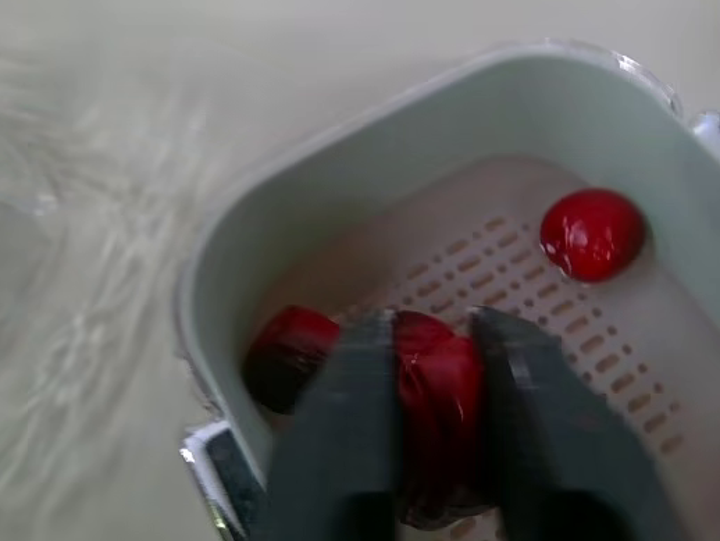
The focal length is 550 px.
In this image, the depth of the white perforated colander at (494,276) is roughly 6.9 inches.
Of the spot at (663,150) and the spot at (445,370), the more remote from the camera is the spot at (663,150).
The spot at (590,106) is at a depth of 6.0 inches.
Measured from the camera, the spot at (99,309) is 8.1 inches away.
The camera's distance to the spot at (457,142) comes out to 6.4 inches.
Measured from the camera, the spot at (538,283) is 6.8 inches away.
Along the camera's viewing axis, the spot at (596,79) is 5.8 inches out.
